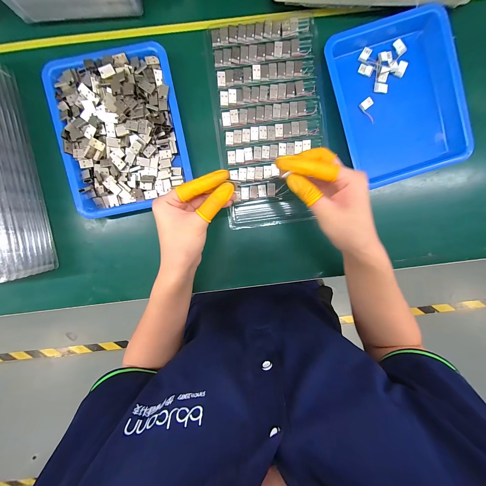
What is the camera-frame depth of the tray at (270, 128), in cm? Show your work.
Edges: (260, 22), (281, 224)
Physical size across the view ≈ 30.2 cm
Apparent size = √((281 - 260)² + (224 - 22)²) = 203 px
Focal length ≈ 210 px
Distance = focal length × physical size / apparent size = 210 × 30.2 / 203 = 31.2 cm
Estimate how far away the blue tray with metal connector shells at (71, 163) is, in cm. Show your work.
Edges: (104, 49), (139, 211)
Physical size across the view ≈ 23.7 cm
Apparent size = √((139 - 104)² + (211 - 49)²) = 166 px
Distance = focal length × physical size / apparent size = 210 × 23.7 / 166 = 30.0 cm
